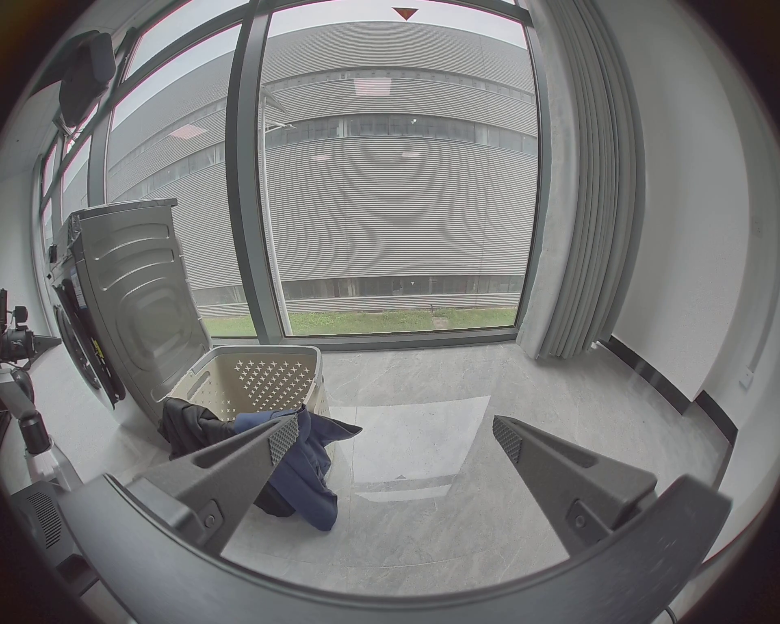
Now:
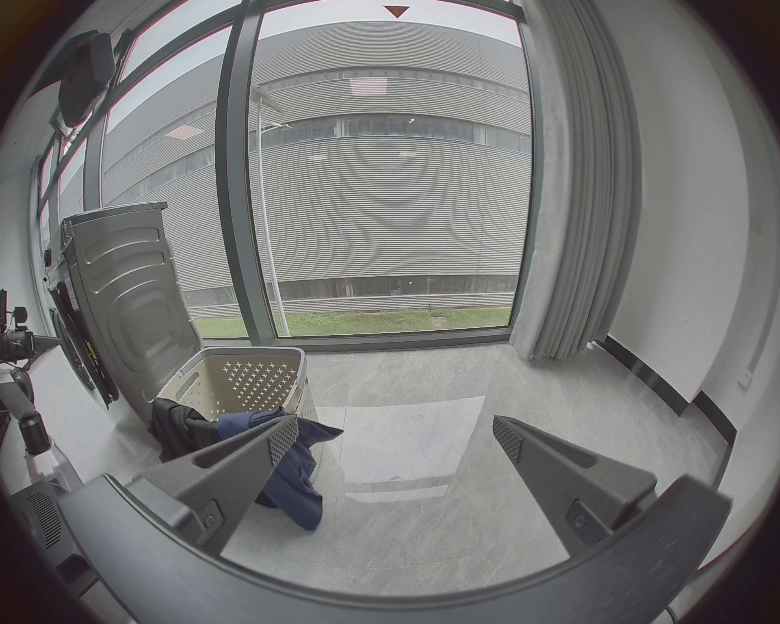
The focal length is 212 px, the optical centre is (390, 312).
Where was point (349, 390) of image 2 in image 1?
[359, 389]
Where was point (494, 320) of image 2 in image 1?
[496, 321]
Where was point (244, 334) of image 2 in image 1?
[250, 333]
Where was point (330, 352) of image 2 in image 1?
[338, 352]
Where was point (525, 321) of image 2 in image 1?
[532, 321]
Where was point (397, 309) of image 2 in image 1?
[406, 309]
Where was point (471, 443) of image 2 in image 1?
[482, 441]
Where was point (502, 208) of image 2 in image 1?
[504, 211]
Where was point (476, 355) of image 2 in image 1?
[483, 354]
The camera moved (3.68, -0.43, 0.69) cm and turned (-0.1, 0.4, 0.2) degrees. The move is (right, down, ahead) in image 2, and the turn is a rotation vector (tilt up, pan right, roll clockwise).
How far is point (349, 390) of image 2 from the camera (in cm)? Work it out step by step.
Same point in image 1: (359, 389)
Lens distortion: small
Corrected for the turn = (359, 389) rotated by (0.1, -0.4, -0.2) degrees = (358, 389)
Parallax in x = 358 - 349 = 9 px, too small to triangulate
Depth ~ 86.2 cm
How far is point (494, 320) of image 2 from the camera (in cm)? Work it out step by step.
Same point in image 1: (496, 321)
Lens distortion: too large to triangulate
Depth ~ 121.2 cm
